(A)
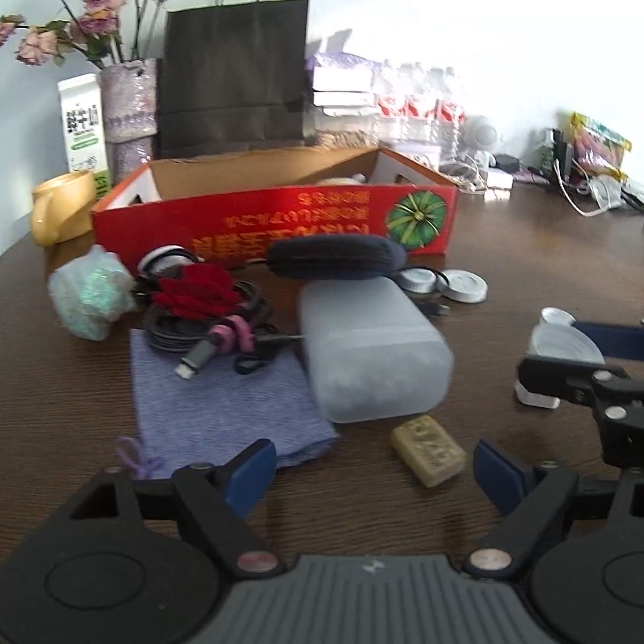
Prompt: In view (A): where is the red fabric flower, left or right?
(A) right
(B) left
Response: B

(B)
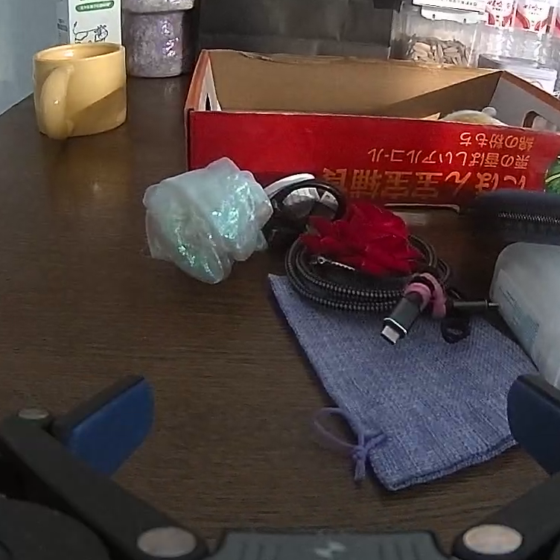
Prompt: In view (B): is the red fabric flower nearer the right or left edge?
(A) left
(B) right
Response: B

